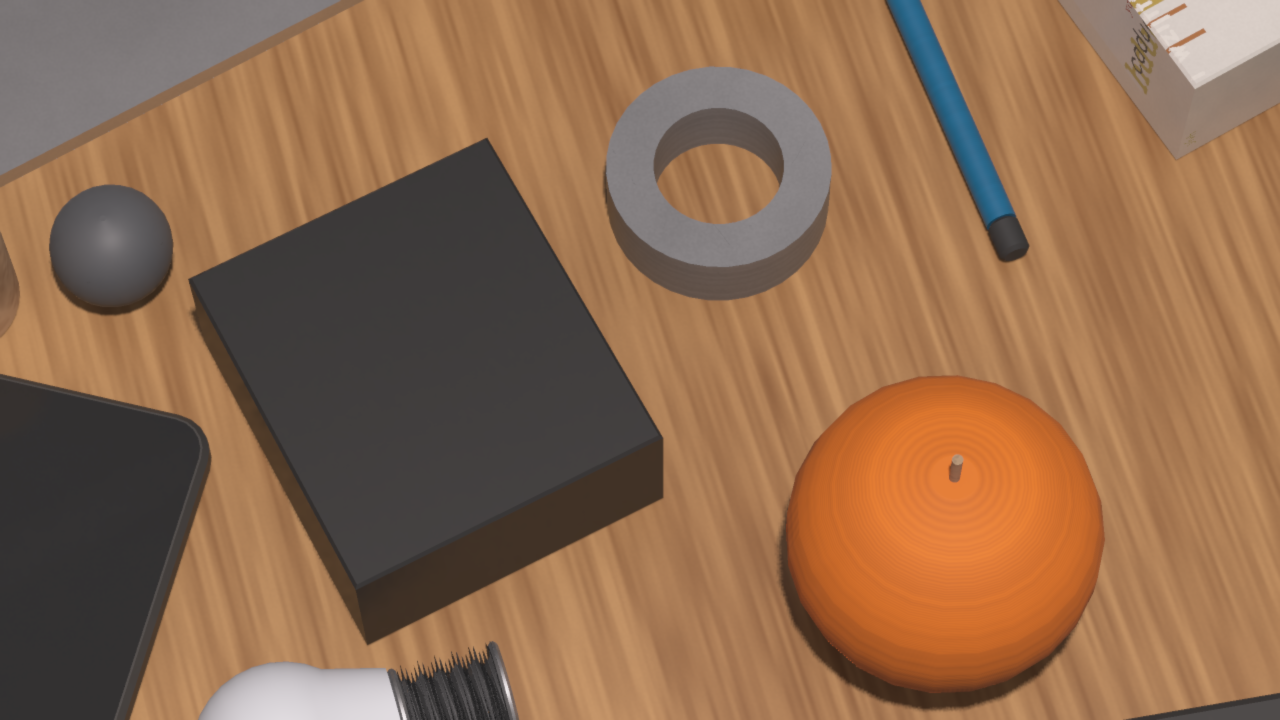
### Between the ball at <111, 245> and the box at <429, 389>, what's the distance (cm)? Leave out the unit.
8.9

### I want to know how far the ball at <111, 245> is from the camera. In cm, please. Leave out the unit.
90.0

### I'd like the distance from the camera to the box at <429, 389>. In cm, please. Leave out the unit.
87.4

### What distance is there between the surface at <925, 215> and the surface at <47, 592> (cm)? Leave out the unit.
23.4

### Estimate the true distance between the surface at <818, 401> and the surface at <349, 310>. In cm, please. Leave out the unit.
11.8

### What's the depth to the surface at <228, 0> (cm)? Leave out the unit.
95.4

